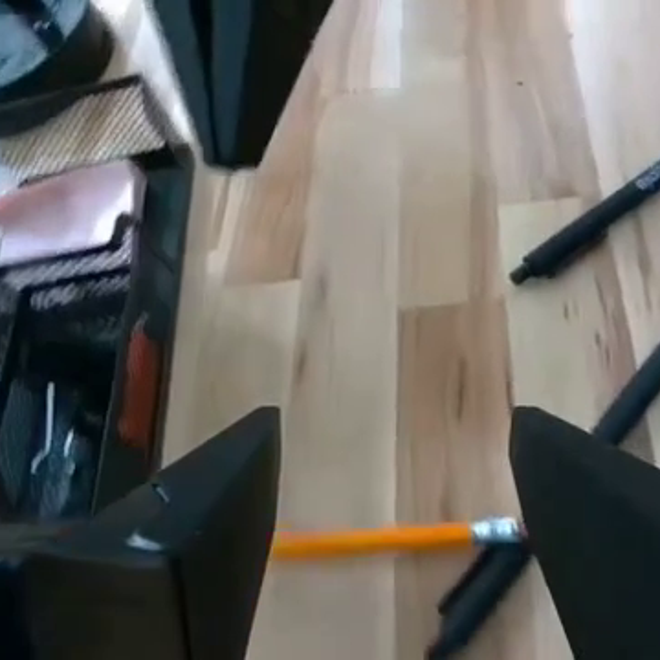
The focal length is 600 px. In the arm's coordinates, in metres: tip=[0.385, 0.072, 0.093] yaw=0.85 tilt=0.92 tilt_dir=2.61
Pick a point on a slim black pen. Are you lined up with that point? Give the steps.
Slim black pen: at (470, 602)
Spot straight below the gripper: (461, 551)
Gap right in the image ~ 0.001 m
Gap up in the image ~ -0.016 m
Image right, in the arm's axes = (cos(yaw), sin(yaw)) = (cos(0.85), sin(0.85)) = (0.660, 0.751)
Image up, in the arm's axes = (-sin(yaw), cos(yaw)) = (-0.751, 0.660)
Move = gap right * image right + gap up * image up = 0.001 * (0.660, 0.751) + (-0.016) * (-0.751, 0.660) = (0.013, -0.010) m
New position = tip + move = (0.385, 0.072) + (0.013, -0.010) = (0.398, 0.062) m
Distance to move = sqrt(0.013**2 + (-0.010)**2) = 0.016 m
Lined up (within 0.02 m)? 0.016 < 0.02, so yes
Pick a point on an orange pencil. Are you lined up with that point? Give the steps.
Orange pencil: at (494, 530)
Spot straight below the gripper: (461, 551)
Gap right in the image ~ 0.011 m
Gap up in the image ~ 0.006 m
Image right, in the arm's axes = (cos(yaw), sin(yaw)) = (cos(0.85), sin(0.85)) = (0.660, 0.751)
Image up, in the arm's axes = (-sin(yaw), cos(yaw)) = (-0.751, 0.660)
Move = gap right * image right + gap up * image up = 0.011 * (0.660, 0.751) + 0.006 * (-0.751, 0.660) = (0.003, 0.012) m
New position = tip + move = (0.385, 0.072) + (0.003, 0.012) = (0.388, 0.084) m
Distance to move = sqrt(0.003**2 + 0.012**2) = 0.012 m
Lined up (within 0.02 m)? 0.012 < 0.02, so yes
